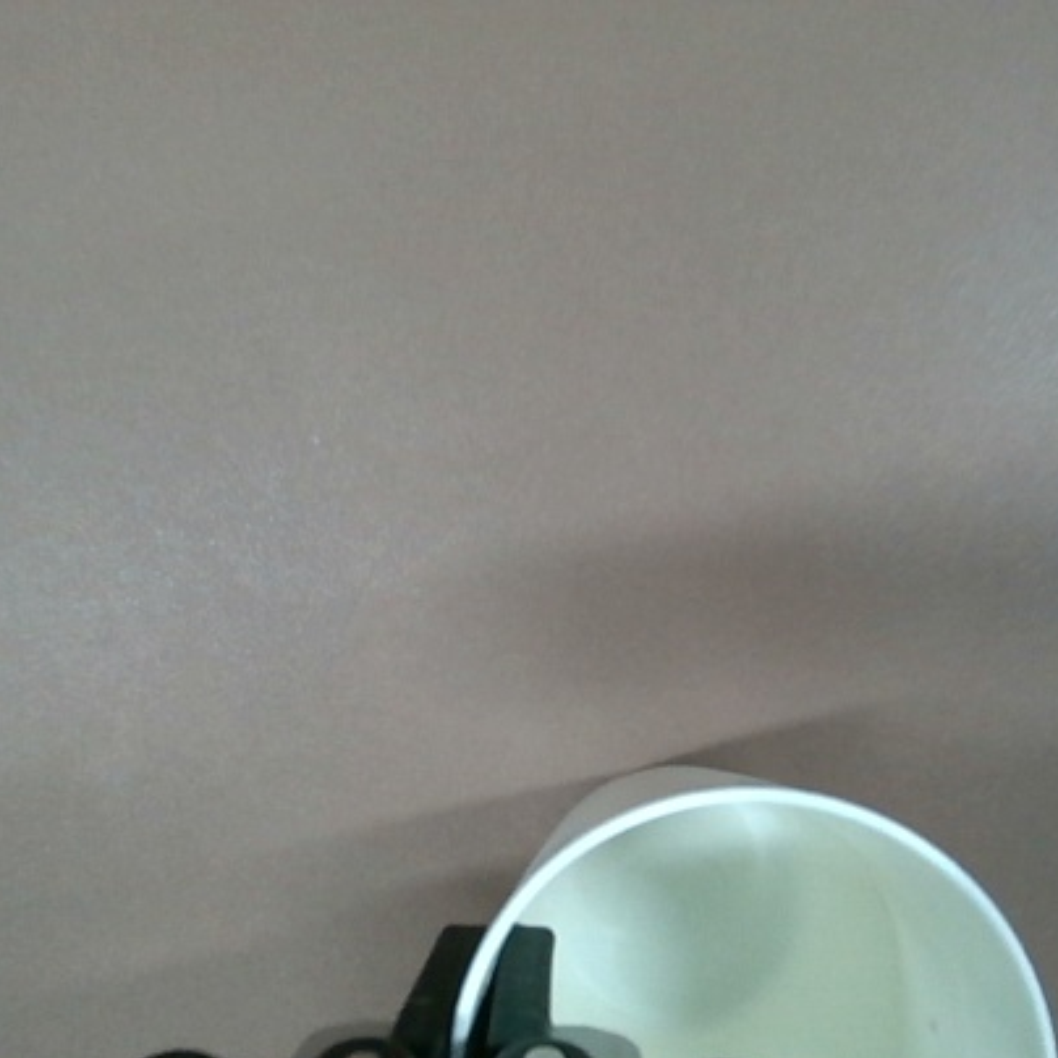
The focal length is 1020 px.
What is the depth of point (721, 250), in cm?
20.0
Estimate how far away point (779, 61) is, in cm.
19.7
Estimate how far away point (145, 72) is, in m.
0.200
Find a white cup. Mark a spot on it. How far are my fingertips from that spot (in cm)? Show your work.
Where the fingertips would meet: at (486, 1023), depth ≈ 16.4 cm
White cup: at (766, 928), depth ≈ 20.5 cm
Ahead = object depth − fingertip depth = 20.5 − 16.4 = 4.1 cm
Right of the fingertips ≈ 5.4 cm
Down from the fingertips ≈ -0.4 cm
Straight-line distance = √(ahead² + right² + down²) = √(4.1² + 5.4² + (-0.4)²) = 6.8 cm
